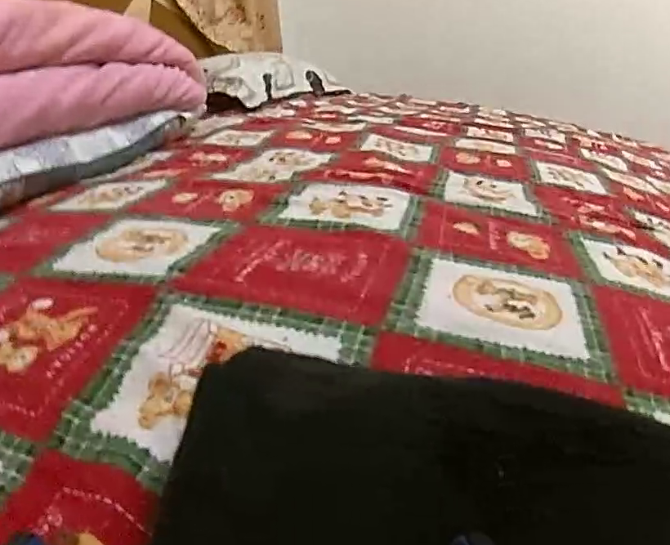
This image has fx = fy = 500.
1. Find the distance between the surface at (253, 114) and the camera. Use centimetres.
approx. 85 cm
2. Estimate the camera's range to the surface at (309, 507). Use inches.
approx. 4 in
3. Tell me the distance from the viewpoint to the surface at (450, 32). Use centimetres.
approx. 200 cm
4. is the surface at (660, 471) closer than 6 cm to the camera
no
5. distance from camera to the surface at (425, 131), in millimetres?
approx. 707 mm
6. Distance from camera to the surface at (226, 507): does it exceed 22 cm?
no
